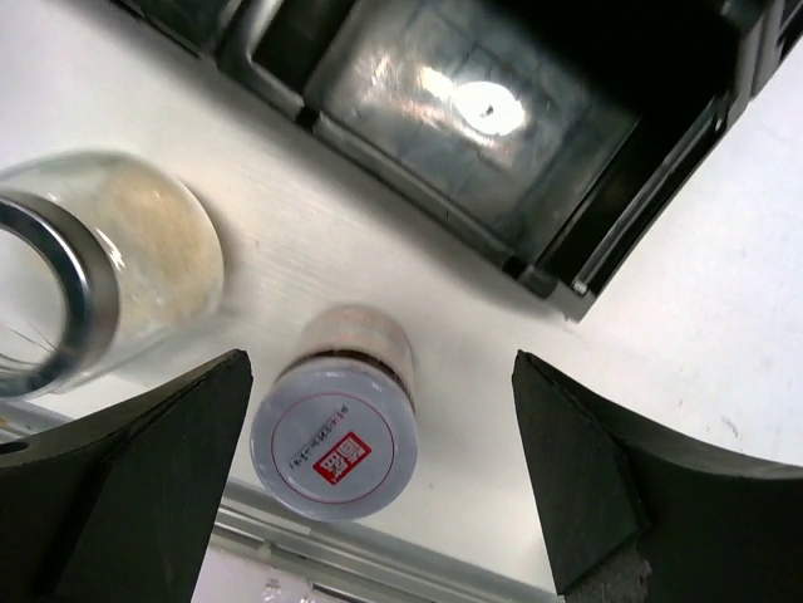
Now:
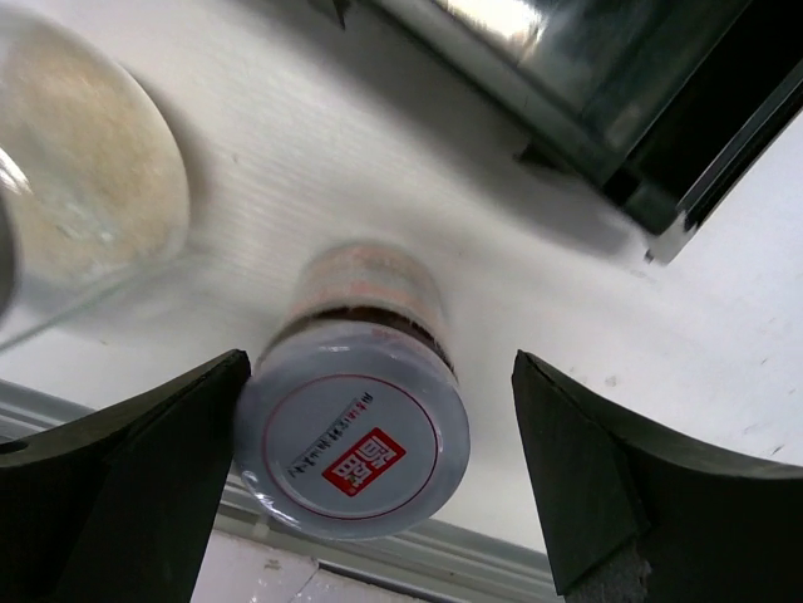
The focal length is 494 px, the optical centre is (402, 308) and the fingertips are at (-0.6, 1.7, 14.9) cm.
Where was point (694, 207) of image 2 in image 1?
[591, 279]
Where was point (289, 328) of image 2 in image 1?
[292, 364]
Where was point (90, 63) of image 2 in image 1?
[162, 183]
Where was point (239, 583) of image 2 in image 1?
[244, 599]
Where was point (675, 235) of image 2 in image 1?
[571, 299]
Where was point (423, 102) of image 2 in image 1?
[395, 203]
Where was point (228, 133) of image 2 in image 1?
[253, 226]
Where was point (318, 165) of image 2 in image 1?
[318, 249]
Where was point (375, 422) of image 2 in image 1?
[350, 427]
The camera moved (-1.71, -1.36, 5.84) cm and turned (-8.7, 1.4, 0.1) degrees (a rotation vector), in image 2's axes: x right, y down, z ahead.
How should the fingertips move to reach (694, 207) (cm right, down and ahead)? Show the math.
Match in image 1: (591, 279)
Lens distortion: small
Without the rotation = (591, 279) rotated by (8.7, -1.4, -0.1) degrees = (581, 203)
Shift in x = 581 − 694 = -113 px
Pixels from centre = 581 − 402 = 179 px
Depth = (focal length × move right − pixels from centre × move ahead) ÷ shift = (494 × (-1.71) − 179 × 5.84) ÷ (-113) = (-844.74 − 1045.36) ÷ (-113) = -1890.1 ÷ (-113) = 16.7 cm
Right of the camera ≈ 10.0 cm
Down from the camera ≈ -3.5 cm
Offset = (right, down, depth) − fingertips = (10.0, -3.5, 16.7) − (-0.6, 1.7, 14.9) = (10.6, -5.2, 1.8) cm
If I closed now, would that point be between the fingertips? no
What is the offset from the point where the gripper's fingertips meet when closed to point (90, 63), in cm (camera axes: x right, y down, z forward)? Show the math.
Match in image 1: (162, 183)
Lens distortion: small
Without the rotation = (162, 183) rotated by (8.7, -1.4, -0.1) degrees = (133, 98)
Shift in x = 133 − 90 = 43 px
Pixels from centre = 133 − 402 = -269 px
Depth = (focal length × move right − pixels from centre × move ahead) ÷ shift = (494 × (-1.71) − (-269) × 5.84) ÷ 43 = (-844.74 − (-1570.96)) ÷ 43 = 726.22 ÷ 43 = 16.9 cm
Right of the camera ≈ -10.8 cm
Down from the camera ≈ -8.5 cm
Offset = (right, down, depth) − fingertips = (-10.8, -8.5, 16.9) − (-0.6, 1.7, 14.9) = (-10.2, -10.2, 2.0) cm
If I closed now, would that point be between the fingertips? no
